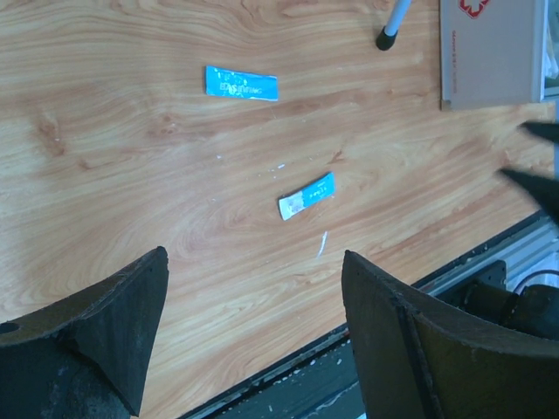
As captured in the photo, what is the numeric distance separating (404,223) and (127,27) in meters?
0.395

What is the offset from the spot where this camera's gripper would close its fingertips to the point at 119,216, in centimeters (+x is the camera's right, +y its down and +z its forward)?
(-12.4, -1.3, 15.9)

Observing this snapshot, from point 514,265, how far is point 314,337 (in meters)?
0.451

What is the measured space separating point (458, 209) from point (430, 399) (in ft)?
1.808

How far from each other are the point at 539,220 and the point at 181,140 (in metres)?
0.703

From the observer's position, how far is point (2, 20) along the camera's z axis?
248 millimetres

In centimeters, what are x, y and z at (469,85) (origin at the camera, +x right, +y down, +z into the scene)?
(23.4, -15.3, 48.1)

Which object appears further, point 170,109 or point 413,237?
point 413,237

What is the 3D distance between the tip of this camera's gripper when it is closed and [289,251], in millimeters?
265

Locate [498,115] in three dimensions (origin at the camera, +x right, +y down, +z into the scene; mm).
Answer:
(334, -144, 596)

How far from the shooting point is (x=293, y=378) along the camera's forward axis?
44.0 centimetres

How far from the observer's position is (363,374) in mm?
118

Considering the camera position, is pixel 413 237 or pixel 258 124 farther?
pixel 413 237

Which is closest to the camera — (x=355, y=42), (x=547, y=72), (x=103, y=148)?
(x=103, y=148)

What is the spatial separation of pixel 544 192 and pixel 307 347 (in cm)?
29.2

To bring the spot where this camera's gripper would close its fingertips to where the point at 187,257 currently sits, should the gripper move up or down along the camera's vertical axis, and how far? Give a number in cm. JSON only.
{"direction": "down", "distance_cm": 2.6}

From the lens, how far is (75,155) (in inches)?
11.19

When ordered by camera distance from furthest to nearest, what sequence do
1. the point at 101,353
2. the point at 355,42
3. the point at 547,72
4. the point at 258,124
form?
1. the point at 547,72
2. the point at 355,42
3. the point at 258,124
4. the point at 101,353

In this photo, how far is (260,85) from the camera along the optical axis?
0.360m

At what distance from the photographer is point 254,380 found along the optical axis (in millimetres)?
415

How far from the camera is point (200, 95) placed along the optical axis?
33.3cm

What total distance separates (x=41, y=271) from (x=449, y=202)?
0.514 m

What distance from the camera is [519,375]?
0.052 meters

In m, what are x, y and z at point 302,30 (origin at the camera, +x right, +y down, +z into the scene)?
(0.023, -0.181, 0.382)

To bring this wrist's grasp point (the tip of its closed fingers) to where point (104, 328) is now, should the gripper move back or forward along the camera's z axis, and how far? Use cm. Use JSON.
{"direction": "back", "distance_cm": 6.5}

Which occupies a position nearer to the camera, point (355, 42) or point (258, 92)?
point (258, 92)

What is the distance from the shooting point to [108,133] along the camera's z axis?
295 millimetres
